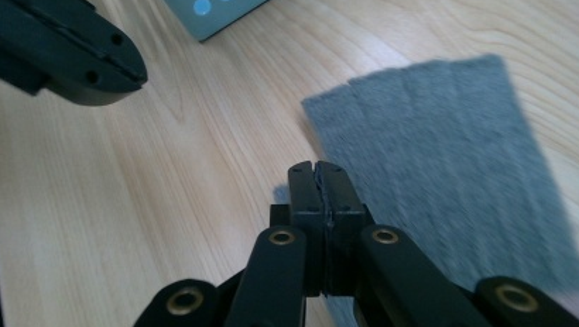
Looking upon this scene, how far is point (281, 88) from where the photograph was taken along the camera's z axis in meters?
0.16

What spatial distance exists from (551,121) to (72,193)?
9.37 inches

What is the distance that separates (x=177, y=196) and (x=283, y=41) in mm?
102

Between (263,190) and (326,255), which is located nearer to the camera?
(326,255)

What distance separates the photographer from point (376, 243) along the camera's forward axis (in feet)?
0.21

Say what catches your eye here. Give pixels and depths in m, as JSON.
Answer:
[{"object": "grey sock", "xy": [442, 157], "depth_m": 0.135}]

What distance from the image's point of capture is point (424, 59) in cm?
15.2

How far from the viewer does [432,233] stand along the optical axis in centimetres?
12.6

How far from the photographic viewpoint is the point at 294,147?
0.15m

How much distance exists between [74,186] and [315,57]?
15.2cm

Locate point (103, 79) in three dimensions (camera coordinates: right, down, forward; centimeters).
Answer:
(-5.2, -2.3, 8.5)

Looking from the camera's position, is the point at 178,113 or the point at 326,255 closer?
the point at 326,255

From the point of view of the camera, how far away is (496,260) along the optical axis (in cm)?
11.9

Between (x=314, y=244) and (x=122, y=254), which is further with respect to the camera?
(x=122, y=254)

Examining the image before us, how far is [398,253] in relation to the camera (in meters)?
0.06

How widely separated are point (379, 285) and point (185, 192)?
12.0 cm

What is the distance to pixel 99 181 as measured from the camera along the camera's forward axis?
167mm

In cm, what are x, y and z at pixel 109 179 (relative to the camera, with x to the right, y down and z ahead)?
(-9.8, 0.9, 16.6)
